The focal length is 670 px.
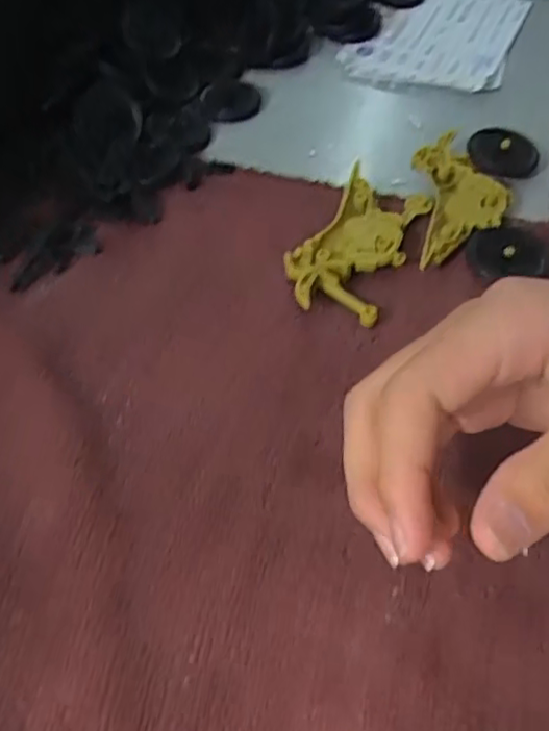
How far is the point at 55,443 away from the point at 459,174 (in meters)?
0.25

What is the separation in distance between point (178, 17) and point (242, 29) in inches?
1.69

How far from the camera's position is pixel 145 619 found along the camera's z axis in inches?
9.12

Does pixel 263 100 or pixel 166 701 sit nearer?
pixel 166 701

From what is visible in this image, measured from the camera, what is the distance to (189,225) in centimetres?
36.8

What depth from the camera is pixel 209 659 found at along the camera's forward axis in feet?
0.73

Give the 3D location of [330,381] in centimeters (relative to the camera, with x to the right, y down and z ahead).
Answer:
(2.5, 0.7, 29.6)

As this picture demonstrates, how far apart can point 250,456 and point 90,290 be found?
0.424ft

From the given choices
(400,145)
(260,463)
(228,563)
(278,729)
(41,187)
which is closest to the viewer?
(278,729)

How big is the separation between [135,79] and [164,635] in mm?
330

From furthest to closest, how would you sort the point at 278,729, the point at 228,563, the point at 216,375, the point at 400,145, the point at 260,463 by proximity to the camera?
1. the point at 400,145
2. the point at 216,375
3. the point at 260,463
4. the point at 228,563
5. the point at 278,729

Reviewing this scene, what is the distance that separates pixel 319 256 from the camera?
33.3 cm

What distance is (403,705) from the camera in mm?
212

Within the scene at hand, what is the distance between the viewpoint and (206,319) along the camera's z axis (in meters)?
0.32

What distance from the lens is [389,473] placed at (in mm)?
175

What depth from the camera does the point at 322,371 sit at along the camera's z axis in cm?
29.9

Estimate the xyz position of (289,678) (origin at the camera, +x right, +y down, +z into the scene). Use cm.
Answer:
(0.5, 10.6, 21.9)

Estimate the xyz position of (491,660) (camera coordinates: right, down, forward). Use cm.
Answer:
(7.3, 9.9, 21.9)

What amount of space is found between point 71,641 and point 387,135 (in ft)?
1.17

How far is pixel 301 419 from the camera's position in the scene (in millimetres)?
285

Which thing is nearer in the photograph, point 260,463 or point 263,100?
point 260,463

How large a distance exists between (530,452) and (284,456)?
0.375ft

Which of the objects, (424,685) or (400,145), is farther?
(400,145)
